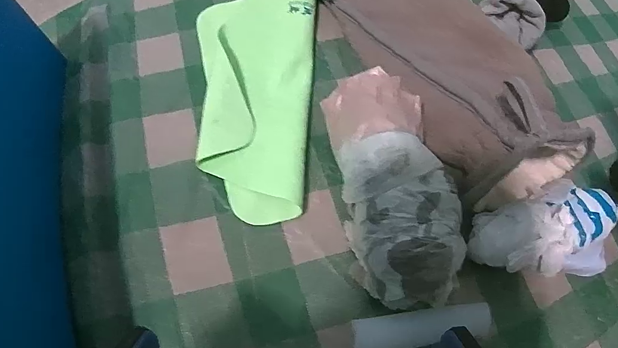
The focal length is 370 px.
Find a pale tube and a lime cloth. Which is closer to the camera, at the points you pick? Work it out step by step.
Pale tube: at (419, 332), depth ≈ 15.8 cm
Lime cloth: at (264, 87), depth ≈ 21.0 cm
Depths: 15.8 < 21.0
Answer: pale tube
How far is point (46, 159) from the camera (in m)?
0.185
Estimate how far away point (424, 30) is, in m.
0.198
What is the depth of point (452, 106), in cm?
17.6
